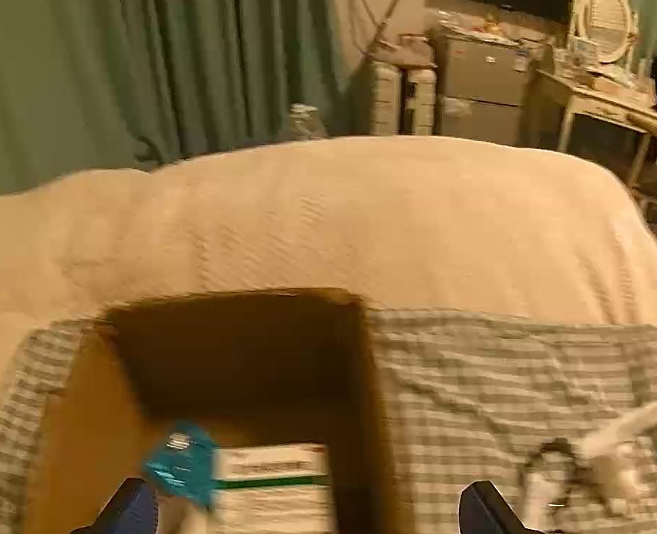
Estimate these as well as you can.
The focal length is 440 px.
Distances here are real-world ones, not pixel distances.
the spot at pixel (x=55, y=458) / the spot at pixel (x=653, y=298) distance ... 759 mm
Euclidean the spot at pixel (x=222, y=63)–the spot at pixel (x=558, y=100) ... 1648 mm
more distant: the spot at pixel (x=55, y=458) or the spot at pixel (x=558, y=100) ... the spot at pixel (x=558, y=100)
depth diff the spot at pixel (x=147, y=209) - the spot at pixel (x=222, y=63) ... -1437 mm
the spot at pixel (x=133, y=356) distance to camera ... 358 mm
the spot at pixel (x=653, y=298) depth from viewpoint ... 543 mm
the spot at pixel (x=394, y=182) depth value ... 627 mm
